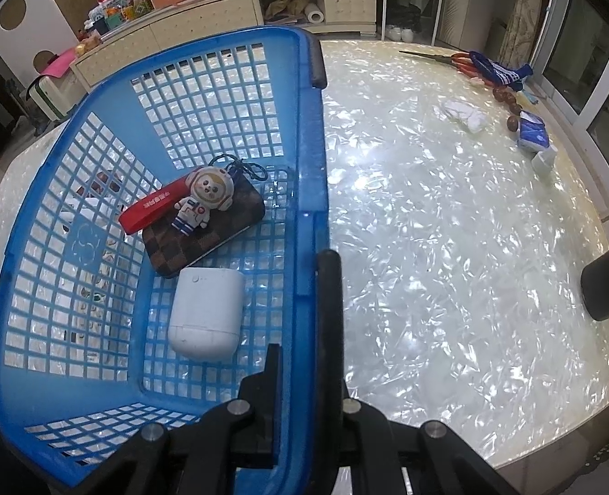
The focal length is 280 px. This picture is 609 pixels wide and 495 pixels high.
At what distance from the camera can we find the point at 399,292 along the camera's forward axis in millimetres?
211

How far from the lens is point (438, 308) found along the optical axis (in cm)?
20.3

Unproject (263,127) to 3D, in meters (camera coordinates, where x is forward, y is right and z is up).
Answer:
(0.233, -0.035, 0.108)

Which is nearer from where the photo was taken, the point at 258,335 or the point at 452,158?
the point at 258,335

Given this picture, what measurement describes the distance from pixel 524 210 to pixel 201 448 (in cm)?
34.0

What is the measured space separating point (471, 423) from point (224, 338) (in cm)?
20.3

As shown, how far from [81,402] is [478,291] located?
31.7 cm

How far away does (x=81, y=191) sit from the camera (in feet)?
0.505

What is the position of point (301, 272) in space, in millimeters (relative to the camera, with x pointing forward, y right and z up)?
(77, -1, -7)

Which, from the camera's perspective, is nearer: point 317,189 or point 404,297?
point 317,189

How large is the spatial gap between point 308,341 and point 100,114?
0.231 m

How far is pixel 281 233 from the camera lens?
0.233 meters

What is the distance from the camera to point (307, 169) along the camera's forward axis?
3.58 inches

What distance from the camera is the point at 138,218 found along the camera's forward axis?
0.603ft

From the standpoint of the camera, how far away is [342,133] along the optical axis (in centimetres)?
28.7

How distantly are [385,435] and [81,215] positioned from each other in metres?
0.213

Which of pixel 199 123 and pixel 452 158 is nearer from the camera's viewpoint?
pixel 199 123

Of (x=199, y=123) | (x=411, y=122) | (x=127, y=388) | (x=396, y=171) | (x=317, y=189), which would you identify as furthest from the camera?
(x=411, y=122)

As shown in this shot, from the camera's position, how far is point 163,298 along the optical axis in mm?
211

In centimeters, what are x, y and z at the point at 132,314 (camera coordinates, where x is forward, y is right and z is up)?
(19.3, -14.0, -5.2)

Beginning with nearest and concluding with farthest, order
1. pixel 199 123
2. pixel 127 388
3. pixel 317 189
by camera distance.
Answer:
pixel 317 189, pixel 127 388, pixel 199 123

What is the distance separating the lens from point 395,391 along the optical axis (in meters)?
0.180

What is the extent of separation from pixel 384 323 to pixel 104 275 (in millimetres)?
216
